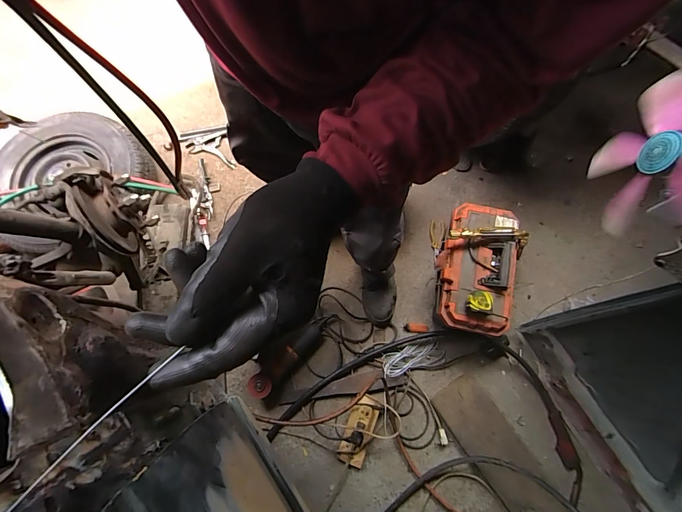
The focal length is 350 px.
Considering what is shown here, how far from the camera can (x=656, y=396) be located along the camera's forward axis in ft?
2.951

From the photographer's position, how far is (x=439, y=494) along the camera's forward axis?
1.076 metres

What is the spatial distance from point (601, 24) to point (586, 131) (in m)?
1.373

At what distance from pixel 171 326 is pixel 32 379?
0.706 feet

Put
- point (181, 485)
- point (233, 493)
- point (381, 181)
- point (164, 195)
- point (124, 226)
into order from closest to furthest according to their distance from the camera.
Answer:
point (381, 181), point (181, 485), point (233, 493), point (124, 226), point (164, 195)

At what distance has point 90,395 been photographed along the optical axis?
363 mm

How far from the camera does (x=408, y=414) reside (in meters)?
1.125

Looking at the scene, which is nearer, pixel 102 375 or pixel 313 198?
pixel 313 198

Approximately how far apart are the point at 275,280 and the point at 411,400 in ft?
3.508

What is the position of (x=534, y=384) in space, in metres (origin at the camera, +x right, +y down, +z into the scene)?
(0.636, 0.421, 1.153)

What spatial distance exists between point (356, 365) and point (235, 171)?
2.805 feet

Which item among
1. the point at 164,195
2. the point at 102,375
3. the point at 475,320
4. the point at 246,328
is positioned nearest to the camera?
the point at 246,328

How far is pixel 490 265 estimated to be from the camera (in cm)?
103.6

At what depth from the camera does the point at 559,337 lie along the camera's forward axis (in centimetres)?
104.4

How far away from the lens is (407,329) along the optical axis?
1203 millimetres

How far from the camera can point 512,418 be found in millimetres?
1161

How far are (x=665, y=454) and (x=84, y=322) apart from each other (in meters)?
1.348

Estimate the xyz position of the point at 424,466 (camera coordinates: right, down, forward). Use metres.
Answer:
(0.259, 0.653, 1.091)

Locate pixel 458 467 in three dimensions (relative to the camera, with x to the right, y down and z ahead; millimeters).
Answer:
(363, 649, 1079)

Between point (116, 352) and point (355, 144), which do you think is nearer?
point (355, 144)

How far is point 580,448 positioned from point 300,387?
0.919 meters

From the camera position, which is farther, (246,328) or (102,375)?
(102,375)

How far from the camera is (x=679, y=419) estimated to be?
854 mm
